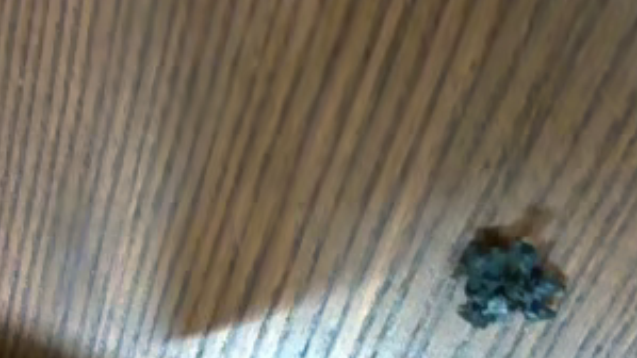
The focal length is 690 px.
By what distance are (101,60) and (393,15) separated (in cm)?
4.3

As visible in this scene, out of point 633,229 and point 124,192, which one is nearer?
point 633,229

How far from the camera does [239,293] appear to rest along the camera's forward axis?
0.108m

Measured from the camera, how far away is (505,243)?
3.66 inches

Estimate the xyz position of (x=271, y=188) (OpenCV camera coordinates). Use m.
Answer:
(-0.006, 0.001, 0.102)

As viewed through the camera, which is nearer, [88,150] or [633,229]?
[633,229]

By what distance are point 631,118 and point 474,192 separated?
0.023 m

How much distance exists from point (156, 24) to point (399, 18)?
0.113 ft

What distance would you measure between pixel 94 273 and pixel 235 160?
3.2 centimetres

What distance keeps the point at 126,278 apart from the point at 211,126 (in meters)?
0.030

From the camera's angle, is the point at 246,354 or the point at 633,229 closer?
the point at 633,229

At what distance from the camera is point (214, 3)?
9.7 centimetres

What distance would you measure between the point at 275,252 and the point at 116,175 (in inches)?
1.05

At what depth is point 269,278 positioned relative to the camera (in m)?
0.106

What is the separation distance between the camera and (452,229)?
0.095 metres

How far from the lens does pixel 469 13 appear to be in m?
0.086

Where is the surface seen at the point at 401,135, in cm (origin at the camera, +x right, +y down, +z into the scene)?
(1.1, -0.6, 9.3)

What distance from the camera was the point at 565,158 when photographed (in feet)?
0.286

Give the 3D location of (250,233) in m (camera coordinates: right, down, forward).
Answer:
(-0.010, 0.008, 0.105)

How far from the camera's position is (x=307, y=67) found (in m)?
0.095

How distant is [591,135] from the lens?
85mm
